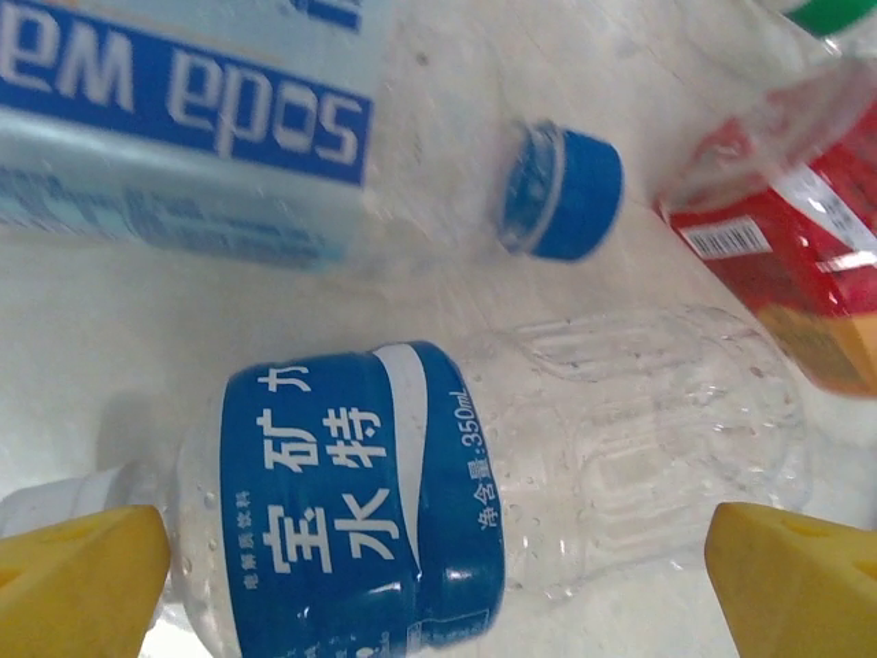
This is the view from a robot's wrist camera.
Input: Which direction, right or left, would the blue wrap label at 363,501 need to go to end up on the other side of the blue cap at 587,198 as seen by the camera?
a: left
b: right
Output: b
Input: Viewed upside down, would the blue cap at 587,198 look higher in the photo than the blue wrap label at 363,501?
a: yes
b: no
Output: b
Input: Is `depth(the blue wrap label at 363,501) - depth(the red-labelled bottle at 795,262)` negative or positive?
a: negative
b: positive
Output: a
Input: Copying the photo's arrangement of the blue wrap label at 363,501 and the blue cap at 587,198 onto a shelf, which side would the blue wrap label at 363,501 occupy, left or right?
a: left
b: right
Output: a
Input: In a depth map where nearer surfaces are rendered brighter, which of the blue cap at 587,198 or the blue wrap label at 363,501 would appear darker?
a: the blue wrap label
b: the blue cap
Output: b
